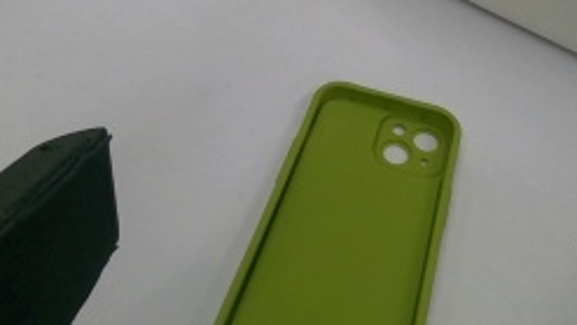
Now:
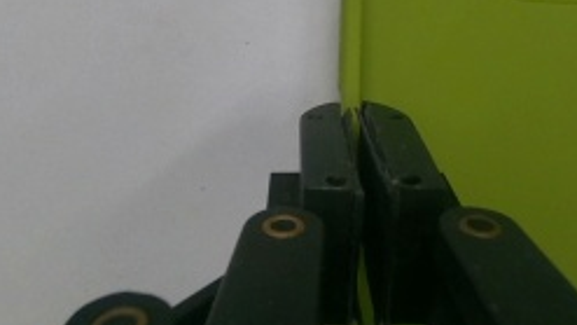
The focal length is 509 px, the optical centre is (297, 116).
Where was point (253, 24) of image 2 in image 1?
[212, 156]
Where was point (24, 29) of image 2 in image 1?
hidden
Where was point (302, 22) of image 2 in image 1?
[238, 155]
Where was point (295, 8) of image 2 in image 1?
[235, 148]
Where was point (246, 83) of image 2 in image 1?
[206, 185]
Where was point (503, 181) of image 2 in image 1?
[334, 234]
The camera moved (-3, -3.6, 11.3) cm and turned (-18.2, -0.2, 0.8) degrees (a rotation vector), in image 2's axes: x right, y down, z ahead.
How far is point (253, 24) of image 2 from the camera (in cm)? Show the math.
In image 1: (212, 156)
Lens distortion: small
Corrected for the turn = (212, 156) rotated by (18.2, 0.2, -0.8) degrees = (211, -7)
Shift in x = 211 - 253 = -42 px
Pixels from centre = 211 - 297 = -86 px
Depth = (focal length * move right - pixels from centre * move ahead) / shift = (509 * (-3) - (-86) * 11.3) / (-42) = (-1527 - (-971.8)) / (-42) = -555.2 / (-42) = 13.2 cm
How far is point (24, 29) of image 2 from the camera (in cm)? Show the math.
In image 1: hidden, so can't triangulate
Depth: about 13.1 cm
